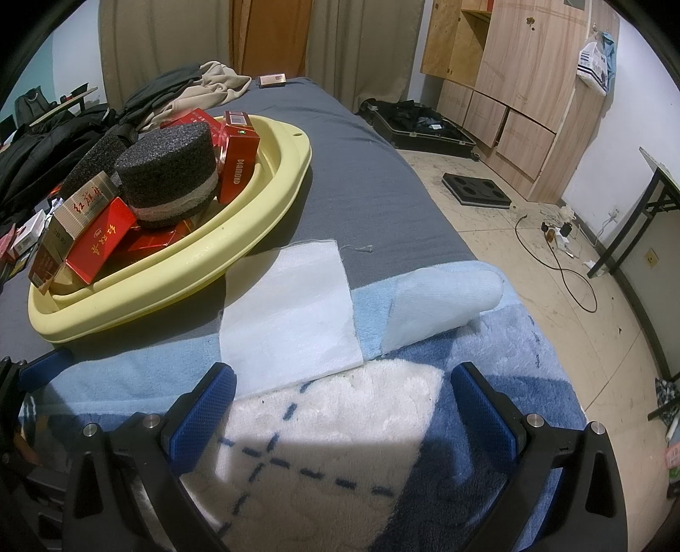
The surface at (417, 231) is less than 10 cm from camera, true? no
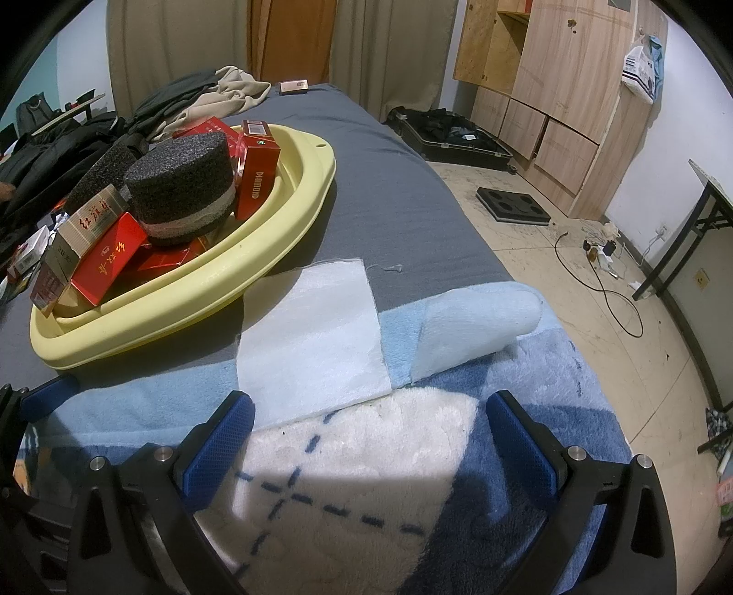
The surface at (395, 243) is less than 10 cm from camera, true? no
